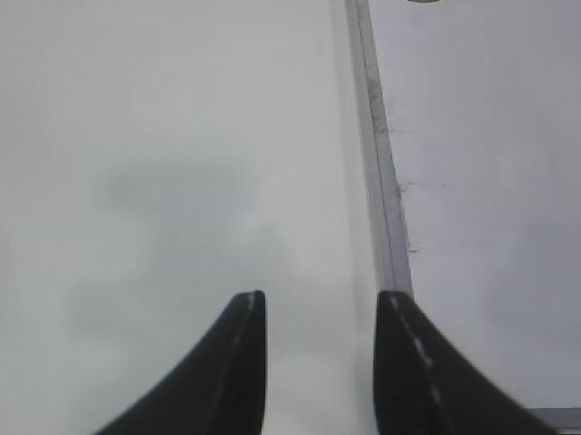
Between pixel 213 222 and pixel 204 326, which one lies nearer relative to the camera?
pixel 204 326

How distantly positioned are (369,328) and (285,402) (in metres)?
0.062

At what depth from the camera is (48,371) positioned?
0.320 m

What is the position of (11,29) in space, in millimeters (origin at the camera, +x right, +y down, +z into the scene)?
(-232, -157, 484)

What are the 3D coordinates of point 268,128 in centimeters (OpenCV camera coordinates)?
(-1.7, -6.6, 42.3)

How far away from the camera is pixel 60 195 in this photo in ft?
1.269

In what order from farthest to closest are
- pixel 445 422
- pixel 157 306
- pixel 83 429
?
pixel 157 306 → pixel 83 429 → pixel 445 422

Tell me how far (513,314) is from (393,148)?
14.1 cm

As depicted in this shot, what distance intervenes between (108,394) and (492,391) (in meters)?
0.269

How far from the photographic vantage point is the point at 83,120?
42.6 cm

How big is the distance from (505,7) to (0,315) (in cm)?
46.6

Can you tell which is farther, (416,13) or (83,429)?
(416,13)

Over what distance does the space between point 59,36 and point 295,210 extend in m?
0.262

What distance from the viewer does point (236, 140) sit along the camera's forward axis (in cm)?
41.6

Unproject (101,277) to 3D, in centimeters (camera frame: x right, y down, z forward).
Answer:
(-11.2, 3.5, 35.2)

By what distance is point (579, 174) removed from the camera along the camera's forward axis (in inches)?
15.71

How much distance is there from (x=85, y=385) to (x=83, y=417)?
0.67 inches

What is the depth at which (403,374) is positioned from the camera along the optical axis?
92 millimetres

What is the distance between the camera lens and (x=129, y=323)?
1.101 ft

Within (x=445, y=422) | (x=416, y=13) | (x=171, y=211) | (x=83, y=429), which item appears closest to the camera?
(x=445, y=422)

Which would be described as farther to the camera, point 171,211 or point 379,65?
point 379,65

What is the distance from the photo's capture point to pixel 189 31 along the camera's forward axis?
1.601 ft

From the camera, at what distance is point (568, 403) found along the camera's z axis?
0.309 metres
